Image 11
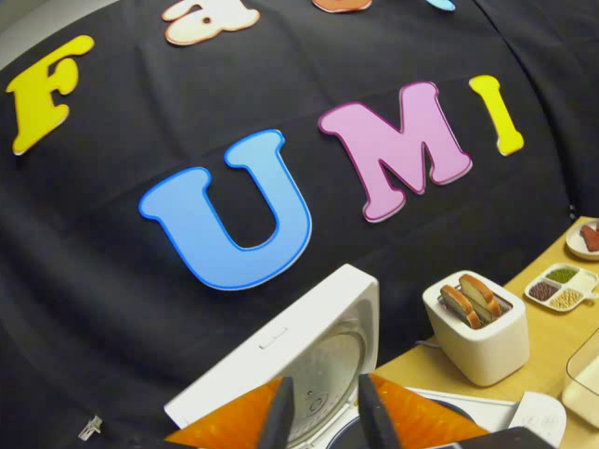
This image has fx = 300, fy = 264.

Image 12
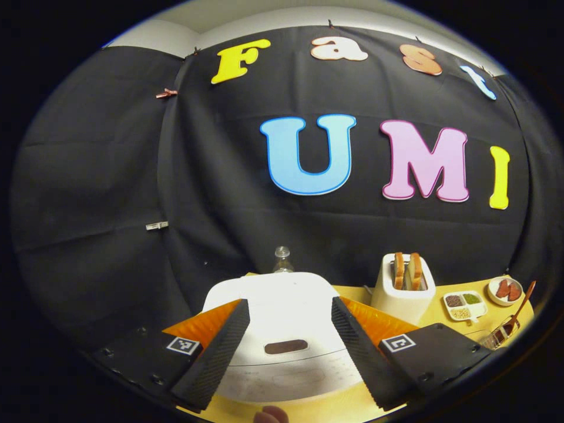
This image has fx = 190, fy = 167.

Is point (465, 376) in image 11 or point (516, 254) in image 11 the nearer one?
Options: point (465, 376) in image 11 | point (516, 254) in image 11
point (465, 376) in image 11
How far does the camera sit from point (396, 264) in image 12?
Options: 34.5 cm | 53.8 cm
34.5 cm
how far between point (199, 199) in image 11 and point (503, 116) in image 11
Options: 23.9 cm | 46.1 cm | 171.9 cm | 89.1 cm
89.1 cm
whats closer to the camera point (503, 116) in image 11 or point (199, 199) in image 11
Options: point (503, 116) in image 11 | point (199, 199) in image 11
point (199, 199) in image 11
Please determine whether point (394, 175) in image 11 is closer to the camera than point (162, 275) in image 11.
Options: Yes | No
No
